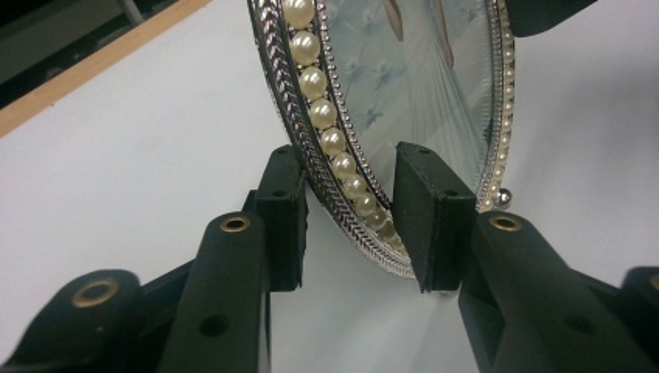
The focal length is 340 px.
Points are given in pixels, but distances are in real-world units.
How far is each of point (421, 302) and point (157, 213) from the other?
0.539 ft

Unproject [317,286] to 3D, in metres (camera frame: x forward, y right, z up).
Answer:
(0.169, -0.006, -0.050)

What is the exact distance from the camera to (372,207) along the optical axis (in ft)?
0.336

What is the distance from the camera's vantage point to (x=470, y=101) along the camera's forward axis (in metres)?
0.152

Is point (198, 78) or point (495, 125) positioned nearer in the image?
point (495, 125)

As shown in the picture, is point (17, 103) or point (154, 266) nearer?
point (154, 266)

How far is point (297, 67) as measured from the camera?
0.281ft

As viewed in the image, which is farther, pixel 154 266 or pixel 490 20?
pixel 154 266

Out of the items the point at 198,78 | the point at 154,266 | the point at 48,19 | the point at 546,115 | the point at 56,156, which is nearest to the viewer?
the point at 154,266

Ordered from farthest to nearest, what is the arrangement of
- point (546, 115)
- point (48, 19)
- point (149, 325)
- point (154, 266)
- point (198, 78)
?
point (48, 19) > point (198, 78) > point (546, 115) > point (154, 266) > point (149, 325)

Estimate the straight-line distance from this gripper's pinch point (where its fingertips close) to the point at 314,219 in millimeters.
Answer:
90

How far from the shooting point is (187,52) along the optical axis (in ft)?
1.116

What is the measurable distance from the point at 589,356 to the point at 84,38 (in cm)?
200.3

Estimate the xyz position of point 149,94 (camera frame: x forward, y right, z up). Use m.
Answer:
(0.299, -0.160, 0.083)

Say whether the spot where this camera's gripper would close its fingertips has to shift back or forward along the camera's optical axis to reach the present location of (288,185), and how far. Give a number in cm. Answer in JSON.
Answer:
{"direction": "back", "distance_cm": 2.3}

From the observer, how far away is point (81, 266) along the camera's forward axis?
0.193 m

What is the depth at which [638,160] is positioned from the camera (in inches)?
7.50

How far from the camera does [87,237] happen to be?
20.6 centimetres

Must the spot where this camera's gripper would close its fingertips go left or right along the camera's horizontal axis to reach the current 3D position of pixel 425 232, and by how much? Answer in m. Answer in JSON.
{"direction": "right", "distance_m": 0.019}

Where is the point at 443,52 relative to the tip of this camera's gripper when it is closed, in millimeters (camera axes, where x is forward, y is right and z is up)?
(28, 41, 50)

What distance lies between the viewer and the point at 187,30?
1.229ft

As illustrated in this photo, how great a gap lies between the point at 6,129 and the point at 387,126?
0.379 meters

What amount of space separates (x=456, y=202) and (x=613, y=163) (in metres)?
0.176

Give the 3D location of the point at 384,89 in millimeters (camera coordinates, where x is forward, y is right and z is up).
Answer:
(113, 18, 33)

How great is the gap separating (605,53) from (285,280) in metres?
0.306

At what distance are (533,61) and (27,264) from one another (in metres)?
0.374

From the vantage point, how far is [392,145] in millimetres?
117
